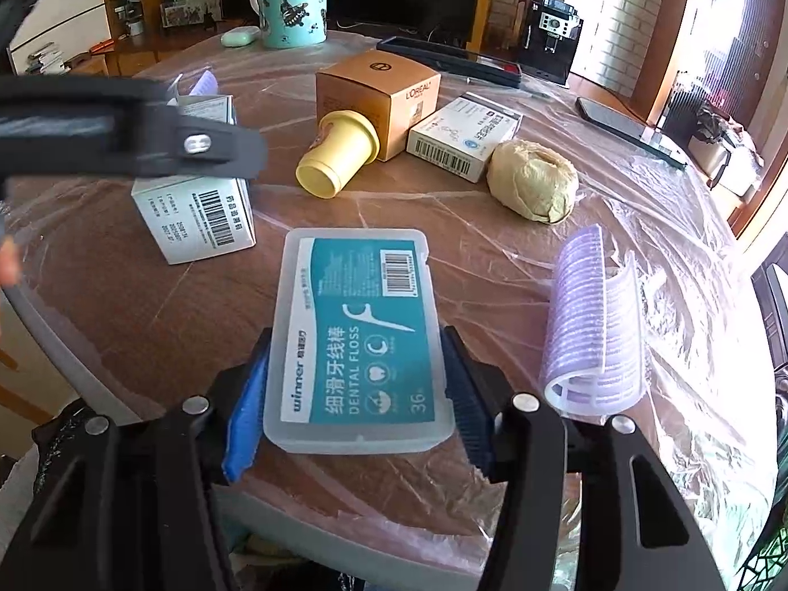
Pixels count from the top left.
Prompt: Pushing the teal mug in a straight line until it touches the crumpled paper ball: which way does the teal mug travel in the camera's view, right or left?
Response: right

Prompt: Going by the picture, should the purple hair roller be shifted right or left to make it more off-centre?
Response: right

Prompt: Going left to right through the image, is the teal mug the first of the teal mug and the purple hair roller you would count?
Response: yes

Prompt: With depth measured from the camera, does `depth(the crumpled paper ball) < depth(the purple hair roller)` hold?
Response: no

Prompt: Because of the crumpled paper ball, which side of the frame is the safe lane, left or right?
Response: left

